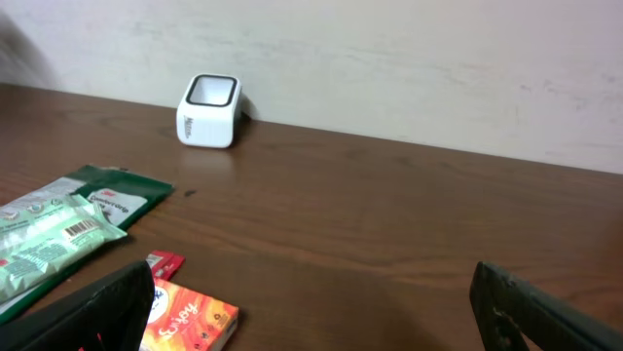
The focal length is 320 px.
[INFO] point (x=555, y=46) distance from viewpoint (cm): 48.7
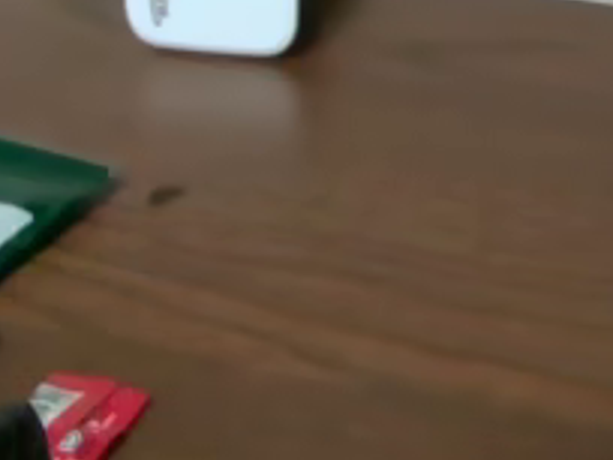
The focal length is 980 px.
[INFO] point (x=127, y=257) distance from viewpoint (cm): 39.2
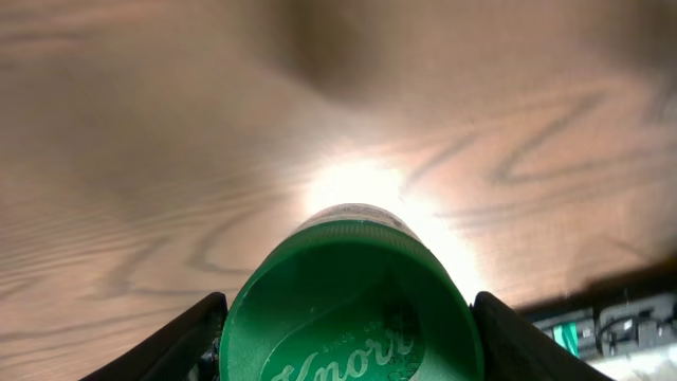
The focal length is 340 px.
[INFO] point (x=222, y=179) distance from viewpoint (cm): 32.0
